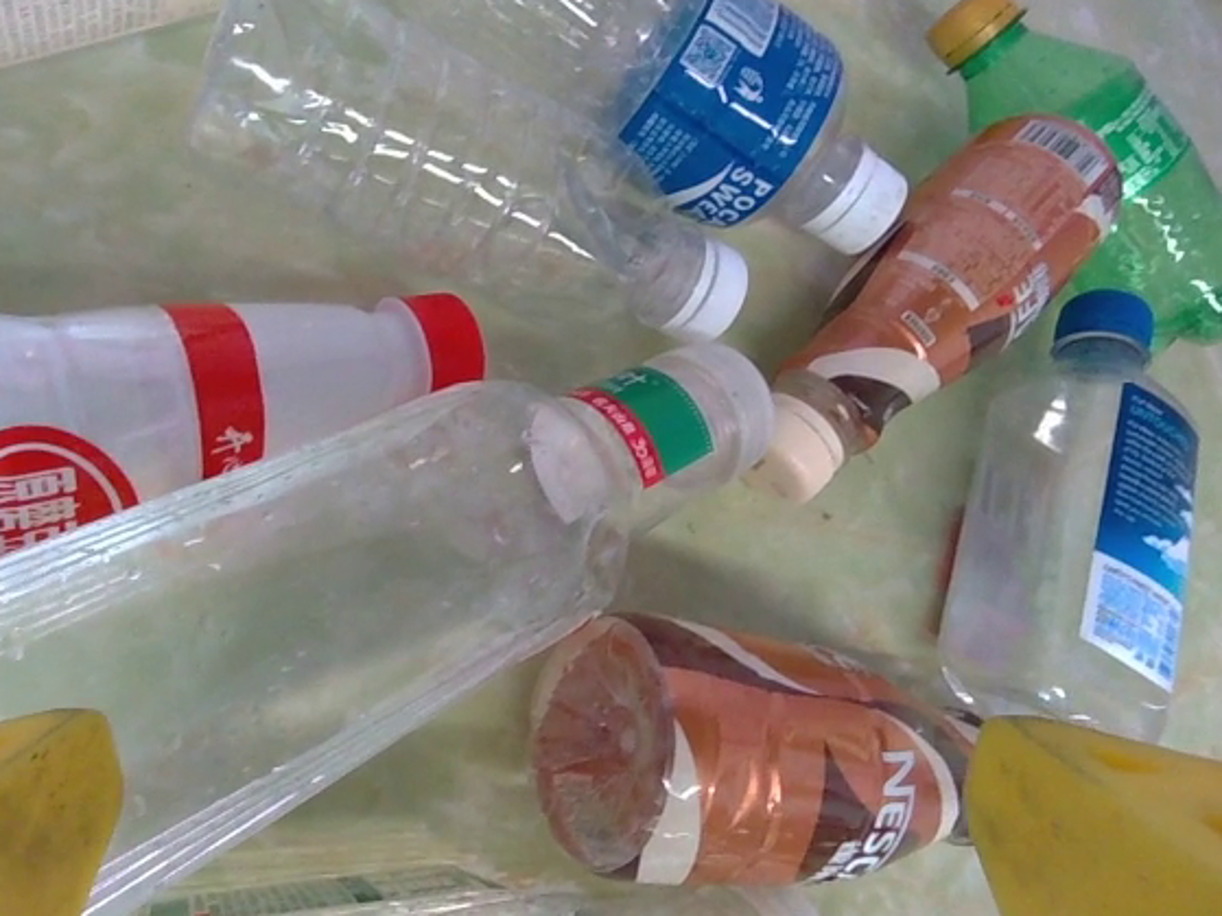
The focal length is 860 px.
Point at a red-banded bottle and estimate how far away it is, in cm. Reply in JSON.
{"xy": [158, 423], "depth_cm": 16.5}
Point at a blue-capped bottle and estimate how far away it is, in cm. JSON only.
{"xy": [1067, 543], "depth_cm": 26.0}
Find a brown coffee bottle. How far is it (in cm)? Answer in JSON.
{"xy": [753, 753], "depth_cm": 18.0}
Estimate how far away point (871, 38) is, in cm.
35.1
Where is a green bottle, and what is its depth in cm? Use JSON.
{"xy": [1144, 173], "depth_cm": 30.5}
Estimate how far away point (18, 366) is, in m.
0.152
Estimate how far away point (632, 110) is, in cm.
24.0
